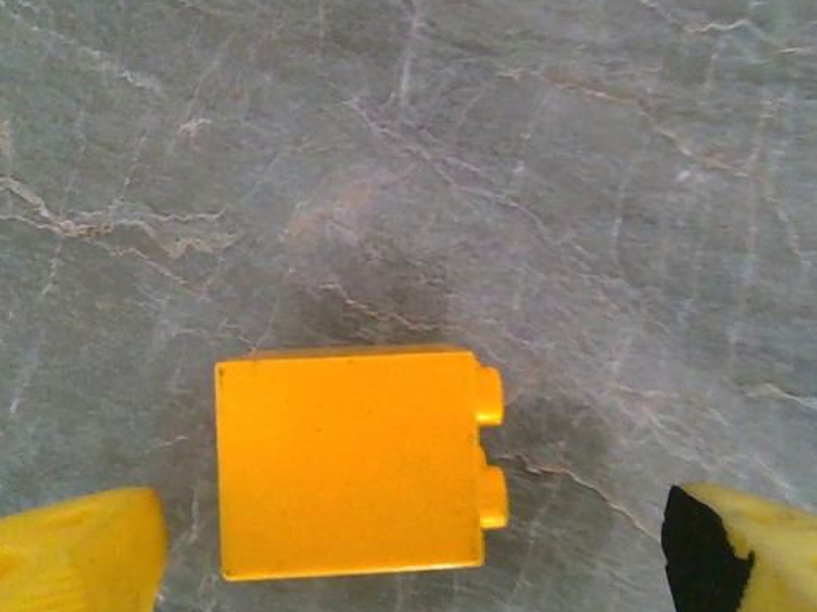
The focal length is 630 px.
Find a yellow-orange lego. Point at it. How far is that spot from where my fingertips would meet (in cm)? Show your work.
Where the fingertips would meet: at (403, 519), depth ≈ 9.4 cm
Yellow-orange lego: at (356, 469), depth ≈ 9.1 cm
Forward = object depth − fingertip depth = 9.1 − 9.4 = -0.3 cm
Right of the fingertips ≈ -0.7 cm
Down from the fingertips ≈ -0.8 cm
Total distance = √(forward² + right² + down²) = √((-0.3)² + (-0.7)² + (-0.8)²) = 1.1 cm
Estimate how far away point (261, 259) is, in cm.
12.3
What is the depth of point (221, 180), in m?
0.124
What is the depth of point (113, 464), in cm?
12.1
